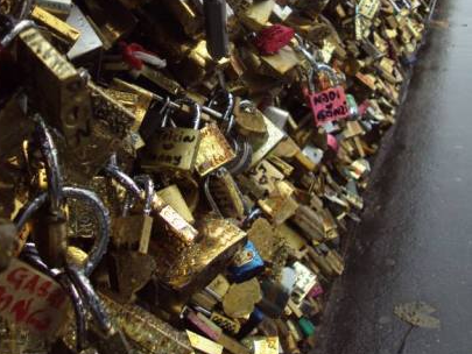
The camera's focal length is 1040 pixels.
What's the distance from my viewpoint to the surface at x=18, y=281? [meters] Roughly is fine. Just the number. 0.39
I'm trying to figure out if the surface at x=154, y=14 or the padlock at x=108, y=334 is closer to the camera. Which? padlock at x=108, y=334
Checking: how far is the brass padlock at x=56, y=86 from my camera right now? [meters] Roughly is fine. Just the number. 0.37
Distance of the surface at x=132, y=79 from the lens? [meters] Roughly is fine. Just the number. 0.58
Can you estimate how far the brass padlock at x=56, y=86 is from the surface at x=131, y=64? [meters] Roughly is fine. Just the number. 0.19
